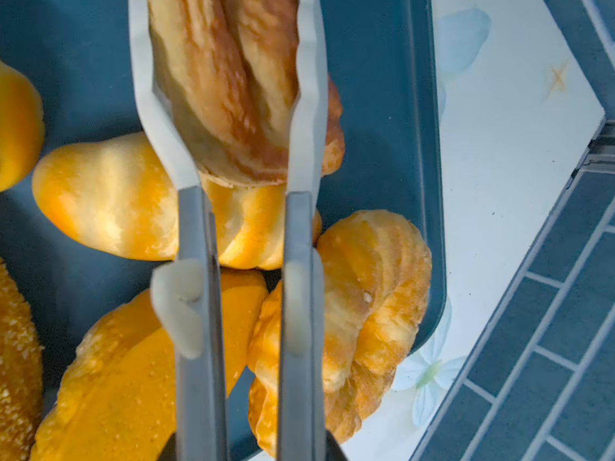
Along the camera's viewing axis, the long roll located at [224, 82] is 10.6 centimeters out.
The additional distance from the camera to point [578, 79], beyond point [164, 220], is 19.9 centimeters.
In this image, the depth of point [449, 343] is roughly 33.6 centimeters.
